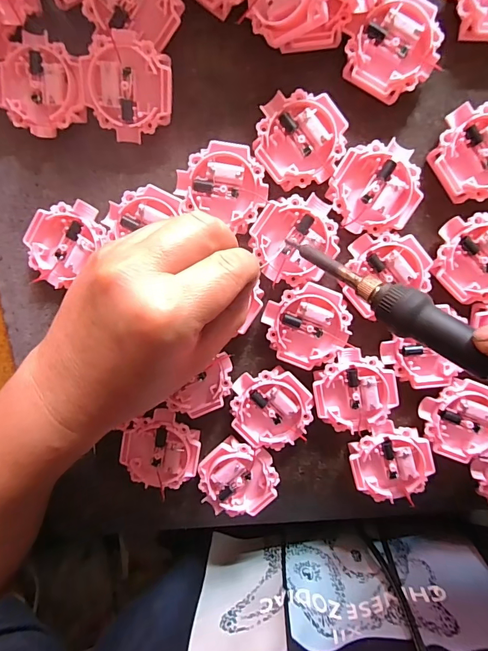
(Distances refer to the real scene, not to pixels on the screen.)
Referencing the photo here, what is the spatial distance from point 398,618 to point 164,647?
0.150m

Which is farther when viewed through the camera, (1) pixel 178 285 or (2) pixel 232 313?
(2) pixel 232 313

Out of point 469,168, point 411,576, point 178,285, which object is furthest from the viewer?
point 411,576

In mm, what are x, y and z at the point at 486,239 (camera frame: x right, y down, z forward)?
(145, -52, 235)

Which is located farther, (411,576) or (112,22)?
(411,576)

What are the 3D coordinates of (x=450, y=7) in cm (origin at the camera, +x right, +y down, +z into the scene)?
(12.0, -18.4, 22.7)

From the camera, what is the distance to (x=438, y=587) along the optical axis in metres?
0.255

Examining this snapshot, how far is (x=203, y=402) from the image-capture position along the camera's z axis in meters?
0.265

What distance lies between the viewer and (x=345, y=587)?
0.914ft

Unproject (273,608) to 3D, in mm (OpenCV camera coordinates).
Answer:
(20, 186, 258)

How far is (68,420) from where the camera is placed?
187 millimetres

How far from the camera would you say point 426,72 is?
8.89 inches

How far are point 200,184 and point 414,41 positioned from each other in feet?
0.474

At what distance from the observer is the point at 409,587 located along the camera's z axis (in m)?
0.261

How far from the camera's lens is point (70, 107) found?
0.235 meters

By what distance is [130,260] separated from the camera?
16.6 centimetres

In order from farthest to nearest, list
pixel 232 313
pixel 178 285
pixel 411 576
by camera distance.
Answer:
pixel 411 576 > pixel 232 313 > pixel 178 285

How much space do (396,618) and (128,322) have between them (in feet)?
0.805

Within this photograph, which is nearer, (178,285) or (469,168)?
(178,285)

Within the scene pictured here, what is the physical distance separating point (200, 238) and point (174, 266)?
1.8cm

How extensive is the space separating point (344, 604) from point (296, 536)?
7.2 centimetres

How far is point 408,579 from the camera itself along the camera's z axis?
268mm

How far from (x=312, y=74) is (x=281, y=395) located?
20.0cm
